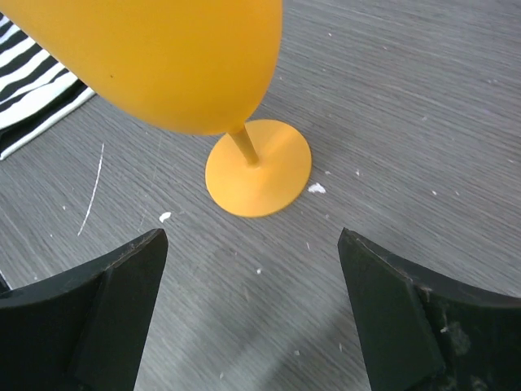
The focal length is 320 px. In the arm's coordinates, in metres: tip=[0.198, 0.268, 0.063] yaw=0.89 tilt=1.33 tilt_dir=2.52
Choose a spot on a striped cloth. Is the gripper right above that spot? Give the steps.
Striped cloth: at (41, 91)
Going straight down, the gripper lands at: (273, 262)
Gap right in the picture ≈ -0.205 m
Gap up in the picture ≈ 0.162 m
Picture right, in the arm's axes = (cos(yaw), sin(yaw)) = (cos(0.89), sin(0.89)) = (0.629, 0.777)
Picture up, in the arm's axes = (-sin(yaw), cos(yaw)) = (-0.777, 0.629)
Move = gap right × picture right + gap up × picture up = -0.205 × (0.629, 0.777) + 0.162 × (-0.777, 0.629) = (-0.255, -0.057) m
Goal = tip + move = (0.198, 0.268) + (-0.255, -0.057) = (-0.057, 0.211) m
Distance to move = √((-0.255)² + (-0.057)²) = 0.261 m
Lined up (within 0.02 m)? 0.261 ≥ 0.02, so no
